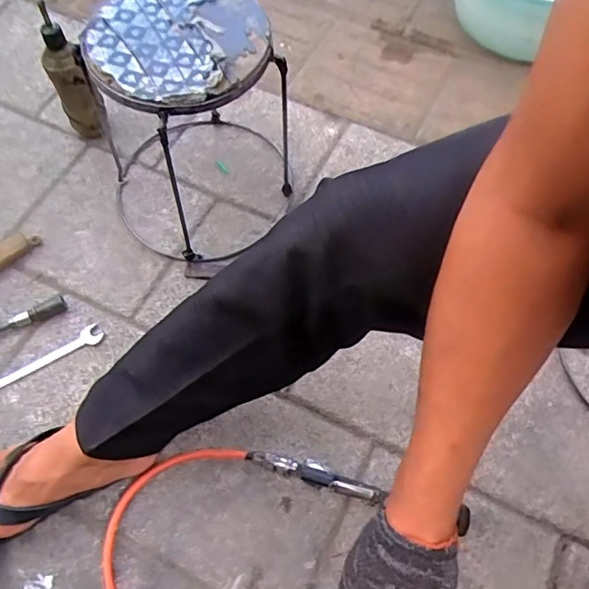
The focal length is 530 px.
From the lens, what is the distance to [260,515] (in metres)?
0.635

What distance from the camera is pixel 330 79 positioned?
95.5 cm

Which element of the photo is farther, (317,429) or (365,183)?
(317,429)

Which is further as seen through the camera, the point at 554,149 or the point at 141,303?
the point at 141,303

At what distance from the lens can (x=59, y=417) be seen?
0.684 meters

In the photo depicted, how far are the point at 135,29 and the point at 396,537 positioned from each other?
23.28 inches

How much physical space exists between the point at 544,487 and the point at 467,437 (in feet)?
1.293

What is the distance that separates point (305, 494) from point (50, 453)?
0.306 metres

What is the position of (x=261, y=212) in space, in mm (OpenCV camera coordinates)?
(-52, -129, 843)

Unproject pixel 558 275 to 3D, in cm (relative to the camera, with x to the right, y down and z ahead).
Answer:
(16.0, -1.1, 32.5)

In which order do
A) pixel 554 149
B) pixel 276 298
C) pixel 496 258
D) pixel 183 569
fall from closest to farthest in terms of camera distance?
pixel 554 149
pixel 496 258
pixel 276 298
pixel 183 569

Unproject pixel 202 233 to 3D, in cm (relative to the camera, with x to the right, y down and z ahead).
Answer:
(-14.4, -9.5, 82.3)

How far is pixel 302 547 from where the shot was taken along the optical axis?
2.050ft

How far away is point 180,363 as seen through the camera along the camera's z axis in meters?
0.487

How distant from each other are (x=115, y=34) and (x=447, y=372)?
0.530 m

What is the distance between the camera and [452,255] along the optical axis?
34.8 centimetres

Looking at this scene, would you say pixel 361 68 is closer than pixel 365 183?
No

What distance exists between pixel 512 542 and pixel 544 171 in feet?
1.663

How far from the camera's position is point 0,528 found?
1.886 feet

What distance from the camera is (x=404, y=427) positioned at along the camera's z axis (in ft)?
2.259

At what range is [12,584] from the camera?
1.929ft

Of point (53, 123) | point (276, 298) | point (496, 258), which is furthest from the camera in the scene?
point (53, 123)

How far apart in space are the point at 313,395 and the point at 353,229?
38.4 centimetres
